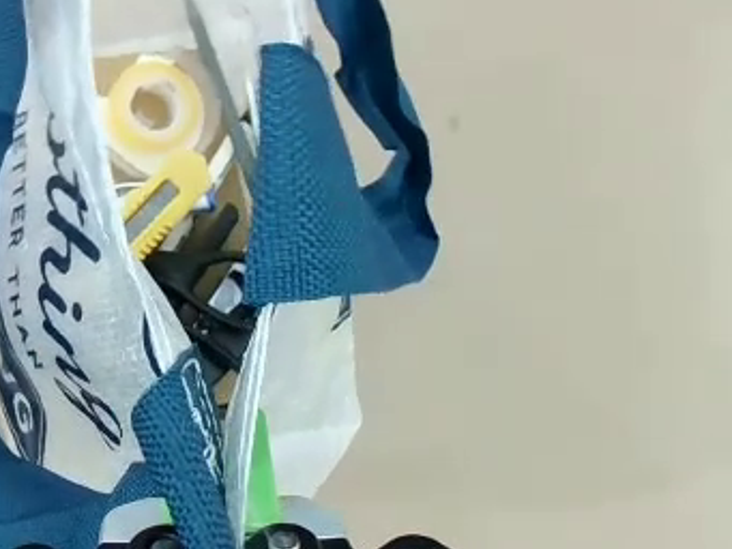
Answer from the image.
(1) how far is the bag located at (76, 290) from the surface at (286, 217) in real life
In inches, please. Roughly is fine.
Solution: 2 inches
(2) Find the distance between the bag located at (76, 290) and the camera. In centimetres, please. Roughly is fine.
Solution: 14 centimetres
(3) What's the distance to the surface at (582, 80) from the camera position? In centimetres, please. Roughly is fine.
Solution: 57 centimetres
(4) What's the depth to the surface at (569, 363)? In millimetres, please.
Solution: 536 millimetres
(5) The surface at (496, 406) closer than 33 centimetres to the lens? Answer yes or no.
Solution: No
